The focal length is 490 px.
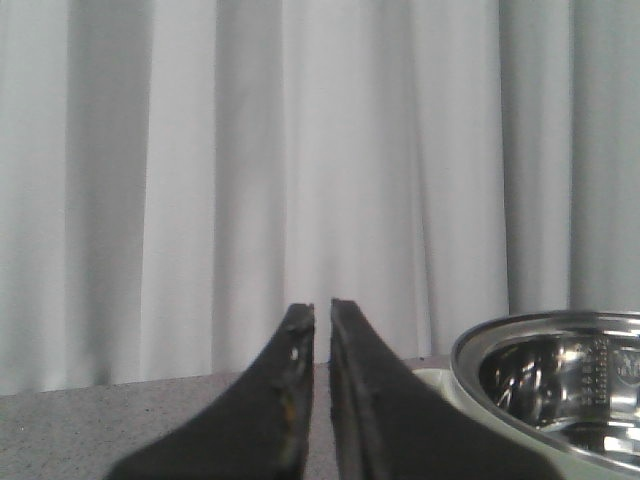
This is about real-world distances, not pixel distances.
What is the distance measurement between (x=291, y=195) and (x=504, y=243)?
299mm

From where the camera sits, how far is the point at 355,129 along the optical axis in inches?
24.69

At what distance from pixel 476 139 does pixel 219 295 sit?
394 mm

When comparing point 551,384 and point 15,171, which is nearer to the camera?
point 551,384

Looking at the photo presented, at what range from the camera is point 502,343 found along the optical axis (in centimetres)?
37.4

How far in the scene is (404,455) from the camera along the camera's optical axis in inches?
2.15

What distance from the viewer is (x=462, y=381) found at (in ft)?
0.95

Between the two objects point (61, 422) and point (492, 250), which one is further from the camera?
point (492, 250)

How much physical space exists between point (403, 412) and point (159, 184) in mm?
583

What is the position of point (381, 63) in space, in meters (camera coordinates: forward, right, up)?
(0.620, 0.076, 0.196)

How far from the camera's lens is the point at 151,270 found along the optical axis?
2.016 ft

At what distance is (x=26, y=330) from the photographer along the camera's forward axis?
60.8 centimetres

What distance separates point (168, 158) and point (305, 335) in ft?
1.81

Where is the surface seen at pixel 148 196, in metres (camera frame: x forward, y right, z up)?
(0.607, -0.211, 0.029)

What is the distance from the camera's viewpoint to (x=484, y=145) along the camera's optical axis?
0.65m

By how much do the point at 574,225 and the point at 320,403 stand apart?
17.70 inches

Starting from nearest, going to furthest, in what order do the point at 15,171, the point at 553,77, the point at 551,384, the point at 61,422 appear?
the point at 551,384
the point at 61,422
the point at 15,171
the point at 553,77

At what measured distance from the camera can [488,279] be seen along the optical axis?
677mm

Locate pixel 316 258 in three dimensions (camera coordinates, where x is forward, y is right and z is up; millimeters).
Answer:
(647, -5, -50)

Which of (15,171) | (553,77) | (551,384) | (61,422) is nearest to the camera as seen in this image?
(551,384)

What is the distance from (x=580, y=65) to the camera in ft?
2.25

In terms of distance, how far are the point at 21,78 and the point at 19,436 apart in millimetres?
390
